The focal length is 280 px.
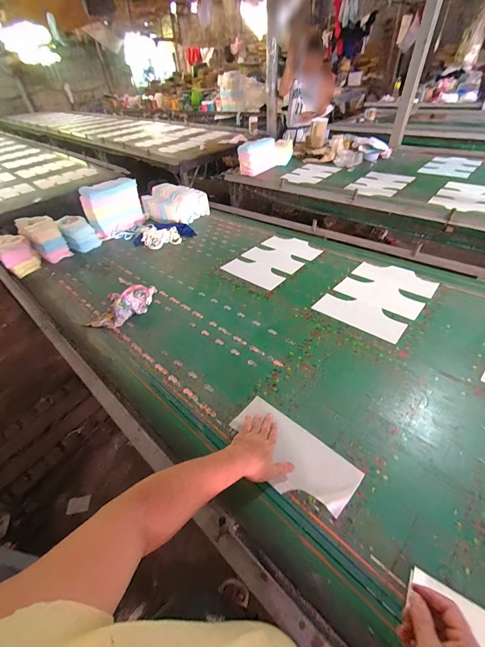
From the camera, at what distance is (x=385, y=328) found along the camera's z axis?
931mm

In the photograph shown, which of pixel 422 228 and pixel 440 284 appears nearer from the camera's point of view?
pixel 440 284

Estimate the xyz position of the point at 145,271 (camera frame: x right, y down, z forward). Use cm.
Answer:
(-47.0, -25.0, 135.0)

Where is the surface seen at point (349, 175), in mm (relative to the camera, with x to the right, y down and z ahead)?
(747, -1033, 1945)

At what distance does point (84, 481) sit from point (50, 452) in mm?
264

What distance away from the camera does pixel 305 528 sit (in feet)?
1.83

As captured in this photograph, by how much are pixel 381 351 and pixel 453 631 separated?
612 mm

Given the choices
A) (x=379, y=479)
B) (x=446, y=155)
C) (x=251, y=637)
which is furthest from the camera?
(x=446, y=155)

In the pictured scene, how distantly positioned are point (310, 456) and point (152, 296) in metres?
0.84

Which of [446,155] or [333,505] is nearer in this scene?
[333,505]

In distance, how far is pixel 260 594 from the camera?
0.50 metres

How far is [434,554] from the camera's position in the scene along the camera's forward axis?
20.12 inches

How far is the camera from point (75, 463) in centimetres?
152.9

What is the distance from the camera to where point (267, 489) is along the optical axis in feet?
1.99

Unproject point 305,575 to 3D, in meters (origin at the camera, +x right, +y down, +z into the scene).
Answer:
(0.115, 0.462, 0.511)

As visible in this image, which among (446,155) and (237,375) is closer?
(237,375)

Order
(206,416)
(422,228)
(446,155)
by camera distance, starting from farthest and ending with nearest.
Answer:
1. (446,155)
2. (422,228)
3. (206,416)

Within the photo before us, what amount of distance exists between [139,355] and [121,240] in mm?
923

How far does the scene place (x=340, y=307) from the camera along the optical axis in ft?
3.38

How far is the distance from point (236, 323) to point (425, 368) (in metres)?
0.61

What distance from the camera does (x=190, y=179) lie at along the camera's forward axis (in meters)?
2.54

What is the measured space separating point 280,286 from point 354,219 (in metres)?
0.92

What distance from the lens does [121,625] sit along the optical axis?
25.7 centimetres
